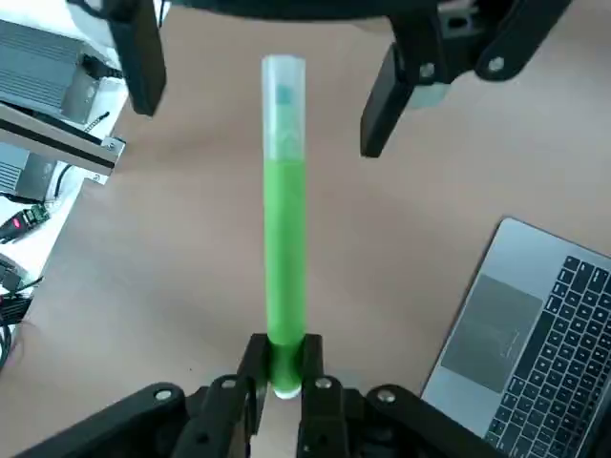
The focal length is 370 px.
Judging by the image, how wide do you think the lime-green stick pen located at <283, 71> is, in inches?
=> 0.6 in
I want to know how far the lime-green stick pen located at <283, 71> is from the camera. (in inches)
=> 4.7 in
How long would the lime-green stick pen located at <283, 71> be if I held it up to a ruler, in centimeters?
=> 12.7 cm
